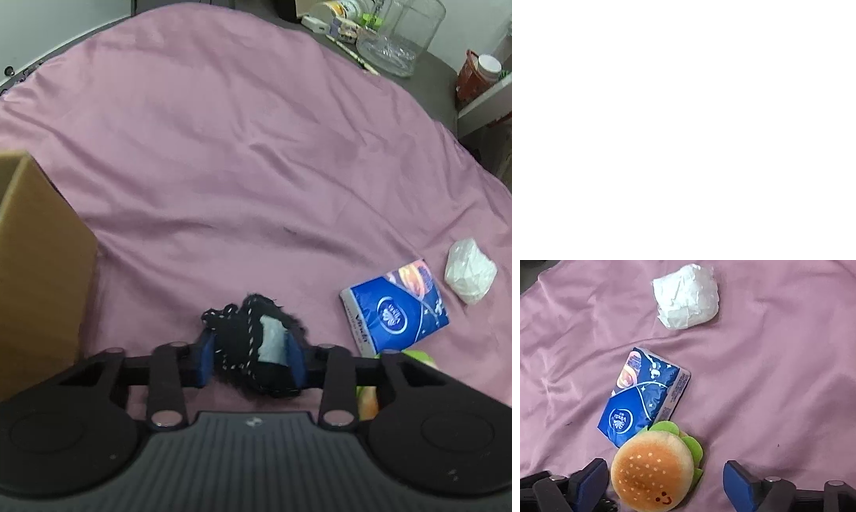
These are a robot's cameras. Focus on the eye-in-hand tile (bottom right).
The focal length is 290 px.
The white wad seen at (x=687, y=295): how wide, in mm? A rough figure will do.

45mm.

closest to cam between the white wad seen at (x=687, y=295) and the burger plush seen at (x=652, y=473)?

The burger plush.

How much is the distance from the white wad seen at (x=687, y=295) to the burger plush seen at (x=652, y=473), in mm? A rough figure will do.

118mm.

